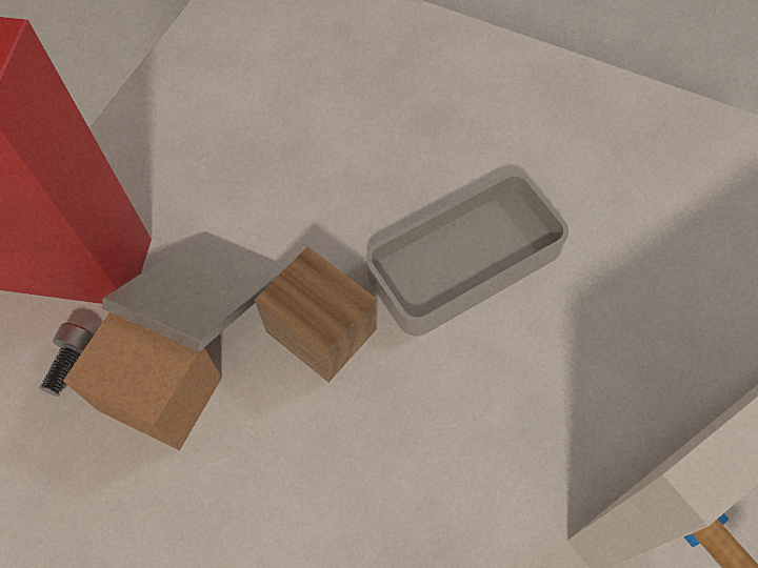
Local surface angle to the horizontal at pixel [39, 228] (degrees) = 90 degrees
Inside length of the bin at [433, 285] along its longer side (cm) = 10.7 centimetres
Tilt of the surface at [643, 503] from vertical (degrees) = 0 degrees
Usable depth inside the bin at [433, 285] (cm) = 1.7 centimetres
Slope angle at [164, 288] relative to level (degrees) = 36 degrees
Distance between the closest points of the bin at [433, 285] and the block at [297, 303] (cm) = 1.2 centimetres
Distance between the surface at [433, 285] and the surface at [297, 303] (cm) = 8.9 centimetres
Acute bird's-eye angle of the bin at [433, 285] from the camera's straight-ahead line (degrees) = 60 degrees
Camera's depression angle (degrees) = 64 degrees
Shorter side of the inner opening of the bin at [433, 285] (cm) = 5.0 centimetres
